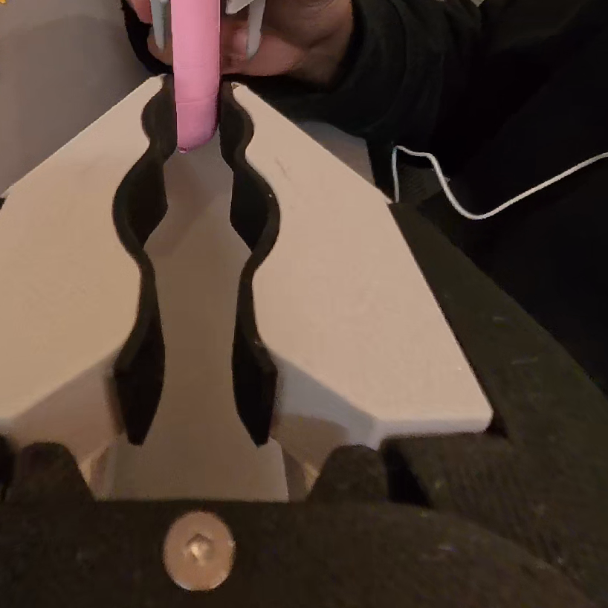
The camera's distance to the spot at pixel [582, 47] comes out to 32.4 centimeters.
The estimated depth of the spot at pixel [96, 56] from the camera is 25.7 centimeters.
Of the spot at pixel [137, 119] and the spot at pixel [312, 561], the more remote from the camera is the spot at pixel [137, 119].
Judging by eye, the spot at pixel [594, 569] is 6.6 centimeters from the camera.
